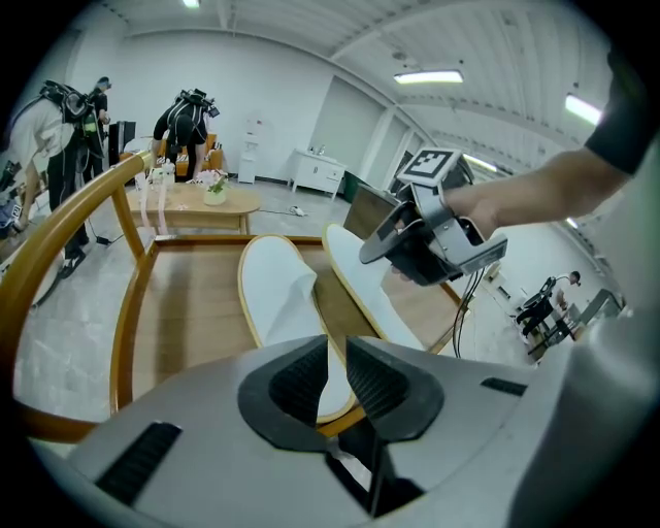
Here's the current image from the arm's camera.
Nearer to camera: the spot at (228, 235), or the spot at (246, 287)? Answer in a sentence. From the camera's viewpoint, the closer of the spot at (228, 235) and the spot at (246, 287) is the spot at (246, 287).
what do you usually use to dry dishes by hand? a dish towel
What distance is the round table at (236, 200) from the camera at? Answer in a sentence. The round table at (236, 200) appears at a camera distance of 84.4 cm.
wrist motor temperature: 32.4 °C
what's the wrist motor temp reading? The wrist motor temperature is 32.4 °C.
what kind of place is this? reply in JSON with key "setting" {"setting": "large indoor room with white walls and ceiling lights"}
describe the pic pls A fisheye view past black gripper jaws shows a wooden chair with a pale pair of flat items on it, someone's arm holding another gripper device, and people working in the background.
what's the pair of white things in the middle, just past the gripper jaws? They look like a pair of white slippers or shoe insoles with tan edges.
